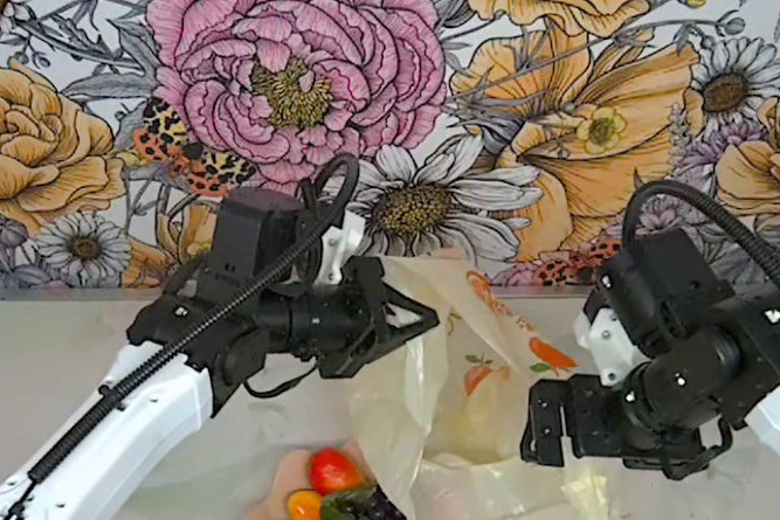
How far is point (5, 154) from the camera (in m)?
1.121
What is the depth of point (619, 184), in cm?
115.3
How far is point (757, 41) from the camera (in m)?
1.008
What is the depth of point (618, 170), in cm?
113.9
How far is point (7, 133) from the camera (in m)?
1.094
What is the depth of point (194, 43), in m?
1.008
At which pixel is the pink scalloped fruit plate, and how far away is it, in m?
(268, 511), 0.967 m
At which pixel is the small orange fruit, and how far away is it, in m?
(304, 508), 0.947 m
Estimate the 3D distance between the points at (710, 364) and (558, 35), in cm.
61.4
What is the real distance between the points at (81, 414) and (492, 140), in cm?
73.1
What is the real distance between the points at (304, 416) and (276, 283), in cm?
45.9
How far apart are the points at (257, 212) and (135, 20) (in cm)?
48.0
